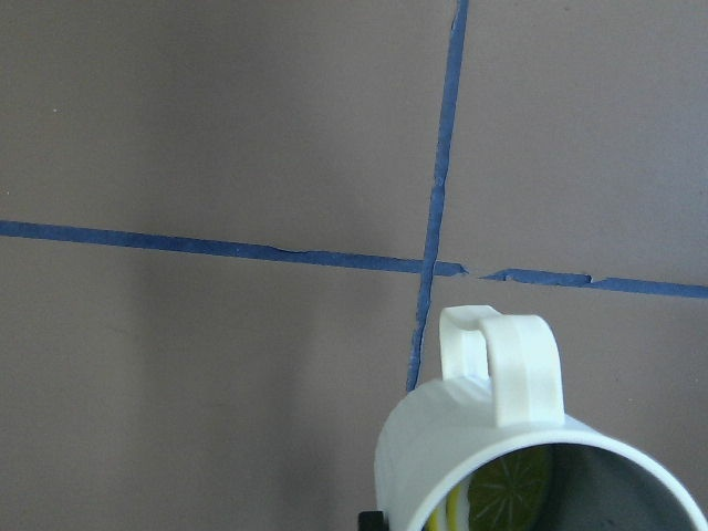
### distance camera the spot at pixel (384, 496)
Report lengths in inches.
approx. 7.4 inches

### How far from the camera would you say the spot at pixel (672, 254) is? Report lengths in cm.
approx. 38.8 centimetres

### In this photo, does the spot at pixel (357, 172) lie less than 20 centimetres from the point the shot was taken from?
no

